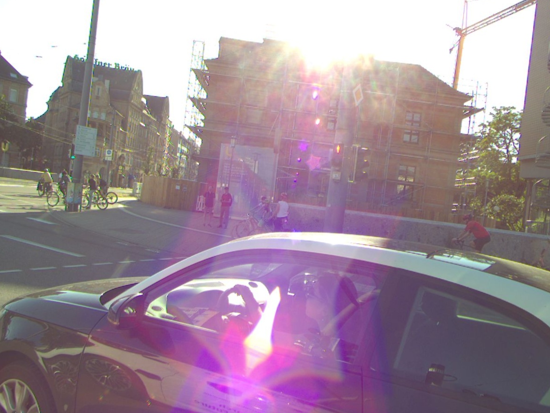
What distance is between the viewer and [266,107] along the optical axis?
35.4 meters

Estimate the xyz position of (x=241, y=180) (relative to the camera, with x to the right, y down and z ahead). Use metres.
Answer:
(-1.88, -1.43, 26.54)

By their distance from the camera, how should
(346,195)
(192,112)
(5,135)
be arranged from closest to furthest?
(346,195) → (192,112) → (5,135)

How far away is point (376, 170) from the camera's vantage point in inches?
1398

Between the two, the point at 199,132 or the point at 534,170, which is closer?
the point at 199,132

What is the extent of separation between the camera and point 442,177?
117 ft

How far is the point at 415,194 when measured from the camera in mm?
35608

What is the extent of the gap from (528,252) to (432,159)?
58.5ft

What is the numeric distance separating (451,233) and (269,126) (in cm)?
2036

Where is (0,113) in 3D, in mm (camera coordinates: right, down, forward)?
(-41284, -13468, 70506)

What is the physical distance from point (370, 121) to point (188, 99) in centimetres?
1344

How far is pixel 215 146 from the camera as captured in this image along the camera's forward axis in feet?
116

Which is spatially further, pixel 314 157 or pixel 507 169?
pixel 507 169

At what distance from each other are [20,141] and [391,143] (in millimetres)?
63003

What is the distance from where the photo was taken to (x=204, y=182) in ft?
116

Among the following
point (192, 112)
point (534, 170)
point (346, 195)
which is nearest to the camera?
point (346, 195)

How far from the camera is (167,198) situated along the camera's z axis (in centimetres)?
3161

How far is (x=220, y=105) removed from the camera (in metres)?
34.8

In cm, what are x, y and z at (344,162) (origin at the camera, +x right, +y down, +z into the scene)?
(167, -101, 1096)

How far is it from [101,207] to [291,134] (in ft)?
53.7

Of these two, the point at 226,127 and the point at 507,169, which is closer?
the point at 226,127

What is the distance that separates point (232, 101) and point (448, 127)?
55.6 ft

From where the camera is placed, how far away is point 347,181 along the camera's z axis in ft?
36.2
